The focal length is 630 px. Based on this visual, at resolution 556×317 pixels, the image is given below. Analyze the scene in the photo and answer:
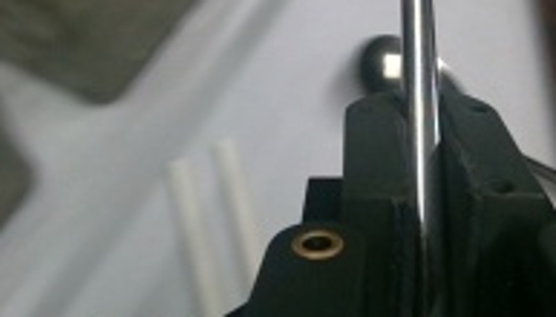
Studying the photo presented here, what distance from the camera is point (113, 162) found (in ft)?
0.69

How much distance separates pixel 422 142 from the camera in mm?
94

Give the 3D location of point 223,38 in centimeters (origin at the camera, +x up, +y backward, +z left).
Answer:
(4.5, -23.5, 2.0)

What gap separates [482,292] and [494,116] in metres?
0.03

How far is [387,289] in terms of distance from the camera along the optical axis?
3.11 inches

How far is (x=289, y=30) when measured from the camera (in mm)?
237

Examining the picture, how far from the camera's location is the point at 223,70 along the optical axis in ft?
0.75

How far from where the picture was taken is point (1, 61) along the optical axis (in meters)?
0.23

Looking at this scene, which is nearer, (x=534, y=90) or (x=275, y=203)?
(x=275, y=203)

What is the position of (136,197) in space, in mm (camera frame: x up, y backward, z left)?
(-12, -204, 43)

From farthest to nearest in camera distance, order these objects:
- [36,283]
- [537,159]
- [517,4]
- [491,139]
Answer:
[517,4], [537,159], [36,283], [491,139]

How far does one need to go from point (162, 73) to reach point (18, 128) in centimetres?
4.9

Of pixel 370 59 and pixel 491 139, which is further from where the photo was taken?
pixel 370 59

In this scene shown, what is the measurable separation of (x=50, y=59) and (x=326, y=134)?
0.302ft

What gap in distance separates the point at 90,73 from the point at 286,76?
0.07 metres

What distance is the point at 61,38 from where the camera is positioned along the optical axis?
19.1cm

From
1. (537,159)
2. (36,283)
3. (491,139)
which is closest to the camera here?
(491,139)

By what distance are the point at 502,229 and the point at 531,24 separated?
19.3cm

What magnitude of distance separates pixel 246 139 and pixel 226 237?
0.115ft

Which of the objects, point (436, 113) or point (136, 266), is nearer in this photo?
point (436, 113)

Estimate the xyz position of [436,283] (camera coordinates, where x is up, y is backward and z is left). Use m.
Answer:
(-0.017, -0.084, -0.021)

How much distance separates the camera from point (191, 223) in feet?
0.66

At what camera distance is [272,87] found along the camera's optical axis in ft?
0.74
